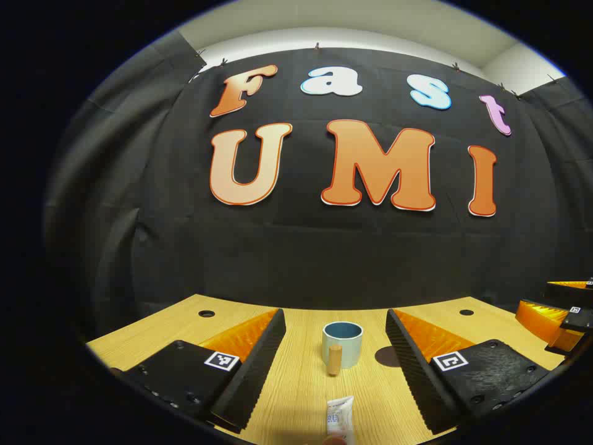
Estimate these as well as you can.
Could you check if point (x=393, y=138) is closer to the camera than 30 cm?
No
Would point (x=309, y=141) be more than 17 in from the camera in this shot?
Yes
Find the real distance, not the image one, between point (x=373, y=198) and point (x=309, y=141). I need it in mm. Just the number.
301
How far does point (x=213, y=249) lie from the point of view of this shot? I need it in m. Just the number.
0.674
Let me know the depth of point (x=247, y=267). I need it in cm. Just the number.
65.5
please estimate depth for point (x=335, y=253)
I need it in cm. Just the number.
60.7
